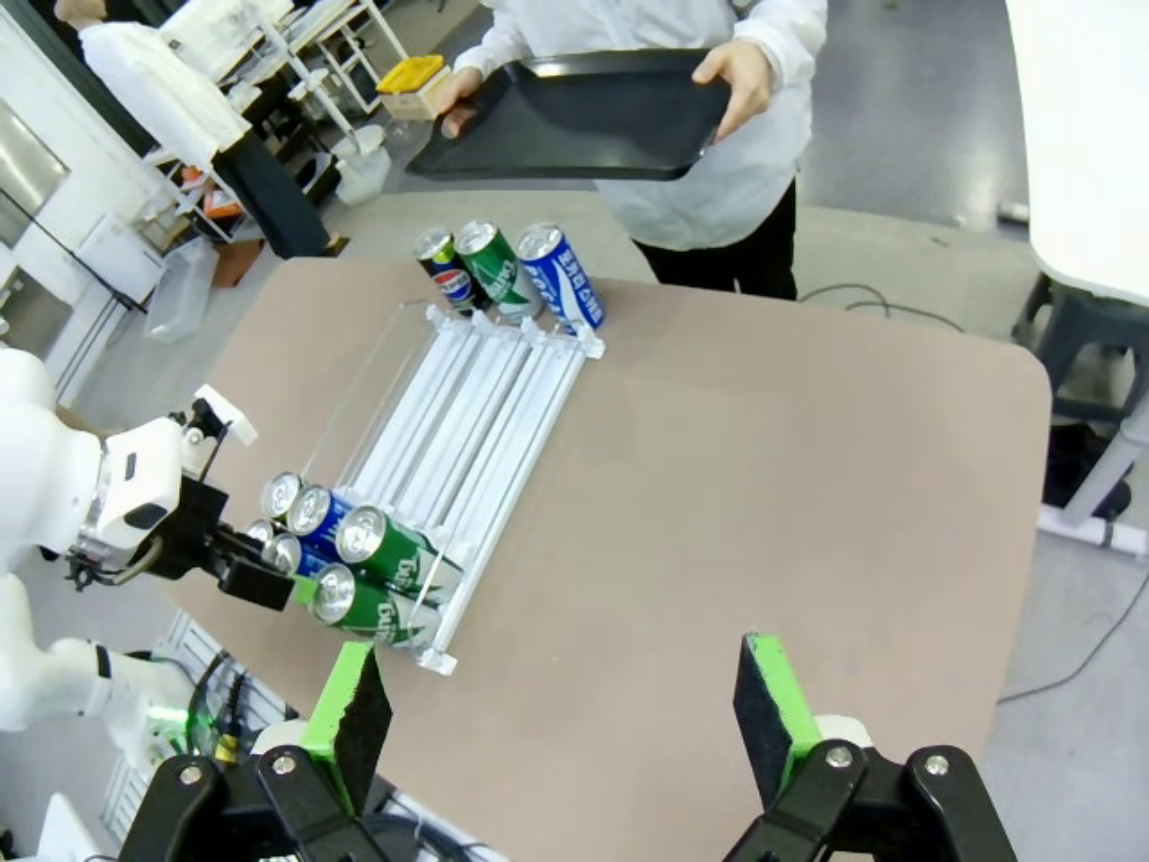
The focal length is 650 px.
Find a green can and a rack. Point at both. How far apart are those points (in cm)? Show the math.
Green can: pixel (377, 546), depth: about 51.2 cm
Rack: pixel (469, 394), depth: about 73.6 cm
Difference across the image: about 14.7 cm
Depth difference = 73.6 - 51.2 = 22.4 cm
Straight-line distance = sqrt(difference across the image^2 + depth difference^2) = sqrt(14.7^2 + 22.4^2) = 26.8 cm
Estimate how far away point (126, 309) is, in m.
3.46
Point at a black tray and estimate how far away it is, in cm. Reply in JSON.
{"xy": [613, 115], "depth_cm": 59.4}
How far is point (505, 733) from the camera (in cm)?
54.6
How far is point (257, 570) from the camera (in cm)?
43.1
